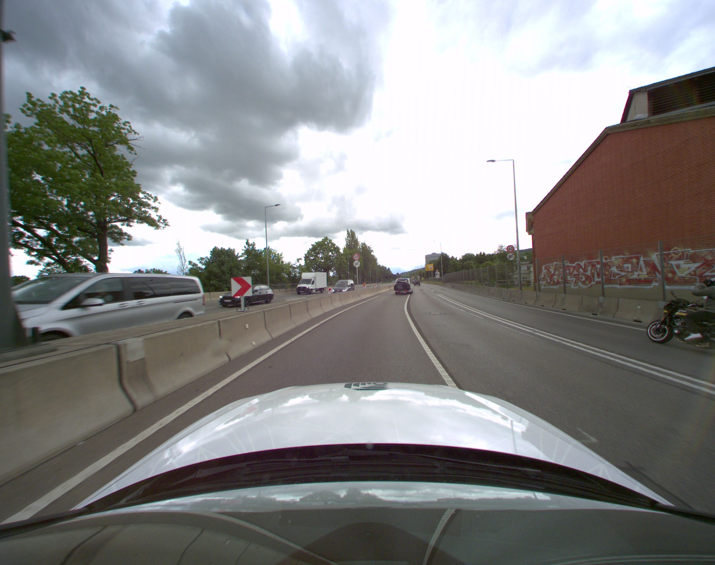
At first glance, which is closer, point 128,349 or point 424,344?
point 128,349

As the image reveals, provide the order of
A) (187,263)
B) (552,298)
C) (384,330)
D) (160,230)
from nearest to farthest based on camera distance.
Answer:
(384,330) → (552,298) → (160,230) → (187,263)

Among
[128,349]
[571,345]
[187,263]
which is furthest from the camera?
[187,263]

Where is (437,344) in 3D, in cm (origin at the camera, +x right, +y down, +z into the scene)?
(186, 155, 658)

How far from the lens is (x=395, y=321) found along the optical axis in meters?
10.3

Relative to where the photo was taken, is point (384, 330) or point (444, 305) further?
point (444, 305)

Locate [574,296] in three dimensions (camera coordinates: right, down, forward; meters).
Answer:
(10.76, 0.78, 13.61)

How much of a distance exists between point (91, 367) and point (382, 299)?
21007 millimetres

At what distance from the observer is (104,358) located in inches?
118

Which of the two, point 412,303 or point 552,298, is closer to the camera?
point 552,298

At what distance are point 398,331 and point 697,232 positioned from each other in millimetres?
11936

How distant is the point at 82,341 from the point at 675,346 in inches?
445

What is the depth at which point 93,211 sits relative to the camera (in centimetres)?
1729

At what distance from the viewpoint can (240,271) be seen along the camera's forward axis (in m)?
34.6

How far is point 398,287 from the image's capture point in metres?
29.6

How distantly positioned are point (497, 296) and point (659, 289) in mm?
12465

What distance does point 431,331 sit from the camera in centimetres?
821

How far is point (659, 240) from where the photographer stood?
9272mm

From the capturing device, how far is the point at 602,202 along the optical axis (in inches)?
547

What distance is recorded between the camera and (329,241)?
65176 millimetres

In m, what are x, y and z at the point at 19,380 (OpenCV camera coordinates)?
(-2.91, 0.83, 2.27)

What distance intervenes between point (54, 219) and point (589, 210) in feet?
112

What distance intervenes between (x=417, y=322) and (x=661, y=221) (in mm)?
11180
